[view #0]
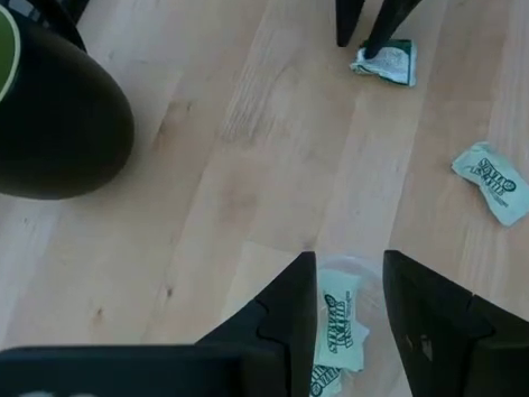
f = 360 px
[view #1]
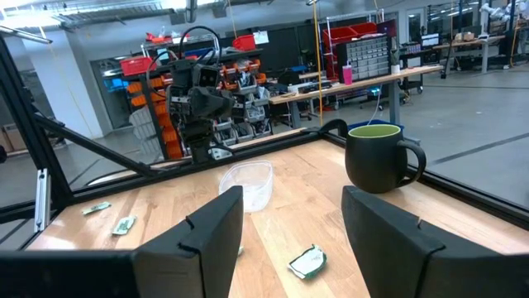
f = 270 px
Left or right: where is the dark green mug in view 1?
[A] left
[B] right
[B] right
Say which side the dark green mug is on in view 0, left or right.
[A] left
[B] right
[A] left
